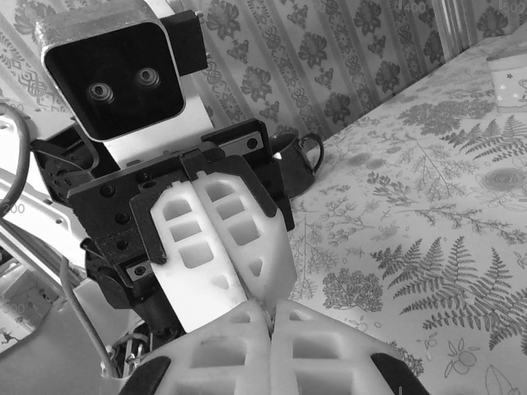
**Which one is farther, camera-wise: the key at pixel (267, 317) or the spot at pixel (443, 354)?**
spot at pixel (443, 354)

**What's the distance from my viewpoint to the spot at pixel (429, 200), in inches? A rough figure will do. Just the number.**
15

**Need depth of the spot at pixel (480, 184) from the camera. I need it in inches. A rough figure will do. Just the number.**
14

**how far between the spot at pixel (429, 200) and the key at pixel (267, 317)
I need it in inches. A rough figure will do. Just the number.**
14

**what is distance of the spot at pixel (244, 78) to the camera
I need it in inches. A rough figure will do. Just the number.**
26

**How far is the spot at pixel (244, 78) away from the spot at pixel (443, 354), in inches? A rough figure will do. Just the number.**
23

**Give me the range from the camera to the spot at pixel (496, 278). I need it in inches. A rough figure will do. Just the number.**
10

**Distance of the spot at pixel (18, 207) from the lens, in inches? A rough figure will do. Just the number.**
13

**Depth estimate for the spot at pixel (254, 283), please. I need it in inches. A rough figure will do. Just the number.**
4

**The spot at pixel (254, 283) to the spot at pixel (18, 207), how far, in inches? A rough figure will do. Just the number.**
13

